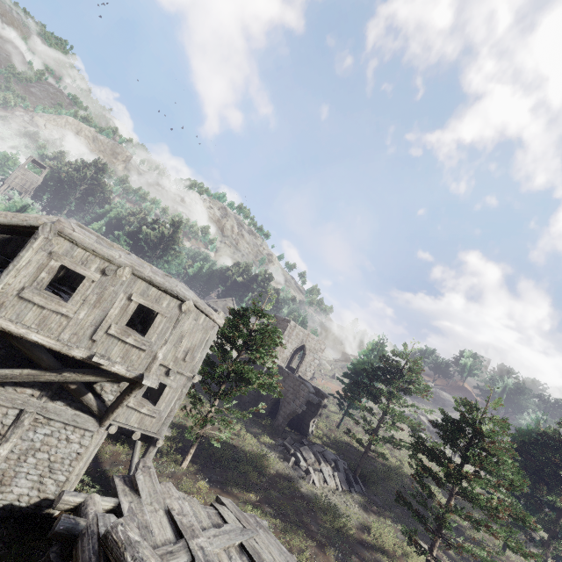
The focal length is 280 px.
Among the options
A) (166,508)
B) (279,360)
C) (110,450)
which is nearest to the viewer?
(166,508)

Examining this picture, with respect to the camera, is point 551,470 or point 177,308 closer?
point 177,308

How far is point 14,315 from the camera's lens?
25.0 ft

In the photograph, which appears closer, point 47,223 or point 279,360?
point 47,223

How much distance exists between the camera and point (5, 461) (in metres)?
9.25

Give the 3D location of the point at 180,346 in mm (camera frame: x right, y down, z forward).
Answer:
(-4302, 2799, 12023)

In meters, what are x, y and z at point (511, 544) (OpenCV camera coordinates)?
(9.17, 10.50, 11.18)

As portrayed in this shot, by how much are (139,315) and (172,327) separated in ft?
30.5

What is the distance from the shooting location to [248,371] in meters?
14.4

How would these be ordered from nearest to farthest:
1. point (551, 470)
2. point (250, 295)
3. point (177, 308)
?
point (177, 308), point (551, 470), point (250, 295)

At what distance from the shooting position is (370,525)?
16484 mm

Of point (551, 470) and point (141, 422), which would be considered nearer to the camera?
point (141, 422)

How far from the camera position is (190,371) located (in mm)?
12352

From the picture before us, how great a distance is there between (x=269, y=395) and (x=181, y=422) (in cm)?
946

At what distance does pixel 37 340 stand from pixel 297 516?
14649mm

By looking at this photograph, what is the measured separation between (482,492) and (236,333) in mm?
38503

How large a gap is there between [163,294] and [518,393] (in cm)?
8939

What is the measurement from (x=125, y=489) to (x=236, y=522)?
9.20 ft

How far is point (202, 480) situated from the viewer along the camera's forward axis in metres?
14.2

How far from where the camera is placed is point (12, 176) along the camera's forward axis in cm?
4722

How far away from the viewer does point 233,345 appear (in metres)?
15.7

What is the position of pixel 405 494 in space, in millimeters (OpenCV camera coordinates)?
(10136, 17442, 22922)

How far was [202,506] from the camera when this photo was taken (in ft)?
23.2
